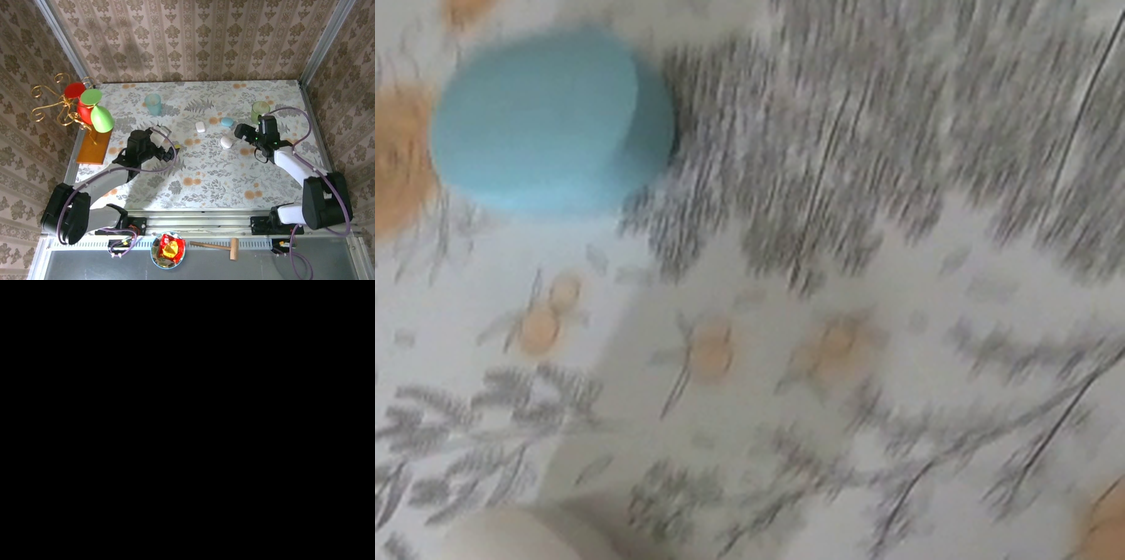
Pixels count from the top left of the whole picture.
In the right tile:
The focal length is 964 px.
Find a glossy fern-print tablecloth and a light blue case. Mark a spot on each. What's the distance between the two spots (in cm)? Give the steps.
Glossy fern-print tablecloth: at (934, 419), depth ~ 19.1 cm
Light blue case: at (552, 120), depth ~ 21.7 cm
Gap in the image plane ~ 10.2 cm
Depth gap = 21.7 - 19.1 = 2.6 cm
Straight-line distance = sqrt(gap in the image plane**2 + depth gap**2) = sqrt(10.2**2 + 2.6**2) = 10.5 cm
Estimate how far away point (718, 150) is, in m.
0.23
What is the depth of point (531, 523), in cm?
19.6
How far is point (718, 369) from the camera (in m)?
0.21
